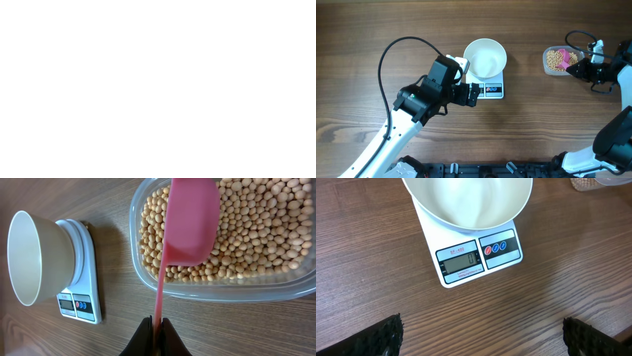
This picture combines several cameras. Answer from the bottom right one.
With respect to the gripper tips, the lateral displacement of the white scale at column 475, row 255 is 2cm to the left.
The TCP must translate sideways to align with the white bowl at column 468, row 194, by 3cm to the left.
From where the picture was taken, the white bowl at column 468, row 194 is about 28cm away.
The forward distance from the fingertips along the tool axis to the white scale at column 475, row 255 is 20cm.
